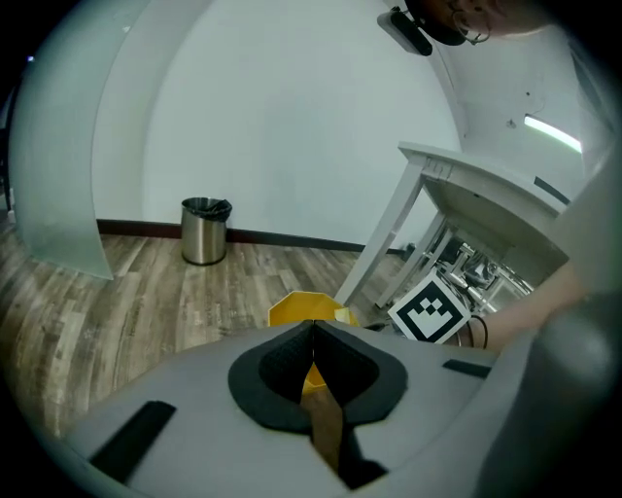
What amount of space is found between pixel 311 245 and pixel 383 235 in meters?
0.927

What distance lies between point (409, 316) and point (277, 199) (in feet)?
3.180

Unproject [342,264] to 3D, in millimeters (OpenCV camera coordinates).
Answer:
(271, 149, 1281)

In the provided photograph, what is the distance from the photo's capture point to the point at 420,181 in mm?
331

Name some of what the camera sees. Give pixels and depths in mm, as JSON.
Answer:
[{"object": "can", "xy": [297, 307], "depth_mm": 380}, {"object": "white table leg", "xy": [386, 243], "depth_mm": 424}, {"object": "steel bin", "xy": [206, 231], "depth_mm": 589}]

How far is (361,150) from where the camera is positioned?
3.286 feet

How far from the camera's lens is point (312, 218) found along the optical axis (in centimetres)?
116.5

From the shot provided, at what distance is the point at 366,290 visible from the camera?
1049mm

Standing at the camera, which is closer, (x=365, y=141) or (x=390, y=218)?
(x=390, y=218)

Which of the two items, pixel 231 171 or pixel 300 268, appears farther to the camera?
pixel 300 268

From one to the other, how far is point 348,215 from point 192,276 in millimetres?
1254

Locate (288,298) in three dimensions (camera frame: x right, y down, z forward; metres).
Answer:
(-0.058, 0.124, 0.343)

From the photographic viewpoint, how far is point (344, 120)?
81.5cm

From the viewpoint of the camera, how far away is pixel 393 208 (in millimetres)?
391

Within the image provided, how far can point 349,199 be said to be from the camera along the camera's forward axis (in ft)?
4.036

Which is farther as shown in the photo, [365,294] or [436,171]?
[365,294]

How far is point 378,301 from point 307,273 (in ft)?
1.741

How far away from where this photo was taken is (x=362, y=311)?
0.819 meters
